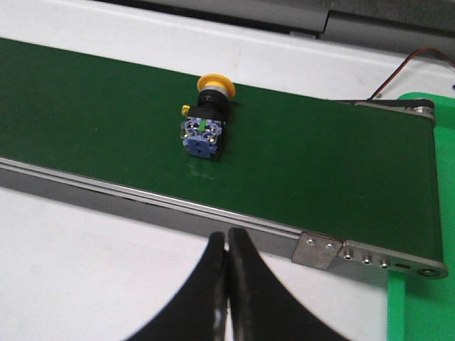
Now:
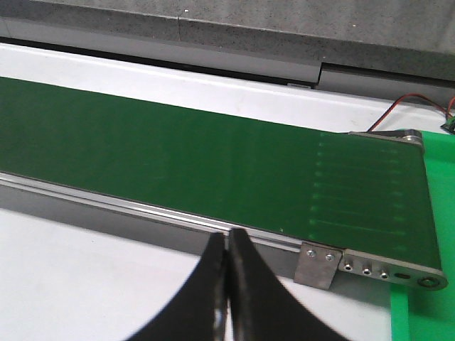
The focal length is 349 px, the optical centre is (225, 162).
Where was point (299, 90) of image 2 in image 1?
[303, 41]
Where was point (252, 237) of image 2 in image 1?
[250, 225]
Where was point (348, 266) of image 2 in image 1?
[348, 256]
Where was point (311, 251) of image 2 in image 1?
[310, 240]
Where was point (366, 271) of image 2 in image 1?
[366, 261]
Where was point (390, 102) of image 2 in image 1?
[402, 57]
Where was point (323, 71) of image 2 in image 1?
[330, 19]
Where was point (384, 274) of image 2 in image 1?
[384, 265]
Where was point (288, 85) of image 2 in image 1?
[291, 34]
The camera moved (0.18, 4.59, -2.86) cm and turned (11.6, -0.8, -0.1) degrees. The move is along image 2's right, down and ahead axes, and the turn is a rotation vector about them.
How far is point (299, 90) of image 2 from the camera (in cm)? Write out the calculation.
Same point in image 1: (303, 41)
Lens distortion: small
Without the rotation = (303, 41) rotated by (-11.6, 0.8, 0.1) degrees = (304, 116)
Shift in y = 116 − 90 = 26 px
Pixels from centre = 116 − 162 = -46 px
Depth = (focal length × move down − pixels from centre × move ahead) ÷ shift = (349 × 4.59 − (-46) × (-2.86)) ÷ 26 = (1601.91 − 131.56) ÷ 26 = 1470.35 ÷ 26 = 56.6 cm
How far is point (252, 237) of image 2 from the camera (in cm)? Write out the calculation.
Same point in image 1: (250, 225)
Lens distortion: small
Without the rotation = (250, 225) rotated by (-11.6, 0.8, 0.1) degrees = (256, 302)
Shift in y = 302 − 237 = 65 px
Pixels from centre = 302 − 162 = 140 px
Depth = (focal length × move down − pixels from centre × move ahead) ÷ shift = (349 × 4.59 − 140 × (-2.86)) ÷ 65 = (1601.91 − (-400.4)) ÷ 65 = 2002.31 ÷ 65 = 30.8 cm
